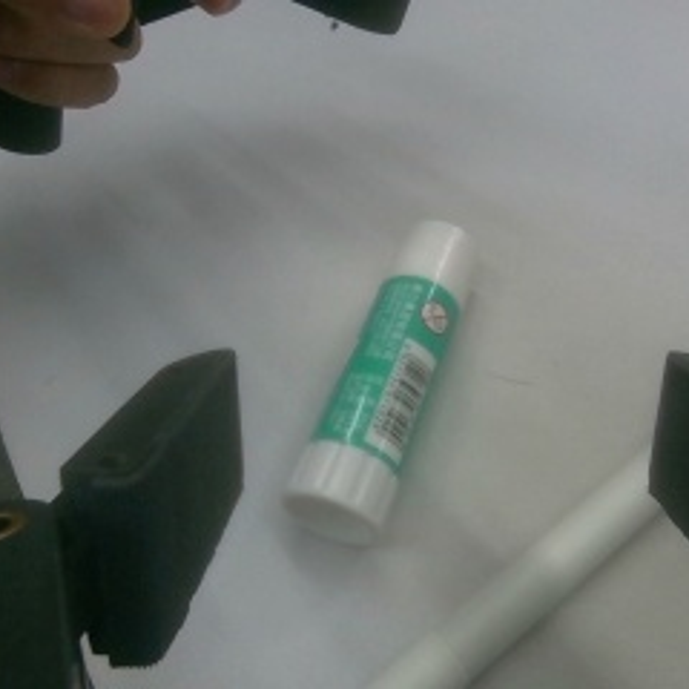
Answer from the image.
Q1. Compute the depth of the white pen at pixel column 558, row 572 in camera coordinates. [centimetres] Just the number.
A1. 13.5

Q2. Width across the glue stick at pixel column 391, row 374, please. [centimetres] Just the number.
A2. 2.2

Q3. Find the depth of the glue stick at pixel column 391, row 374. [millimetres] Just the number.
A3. 159

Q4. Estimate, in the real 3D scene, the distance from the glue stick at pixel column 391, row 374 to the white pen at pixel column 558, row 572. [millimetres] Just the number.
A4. 60

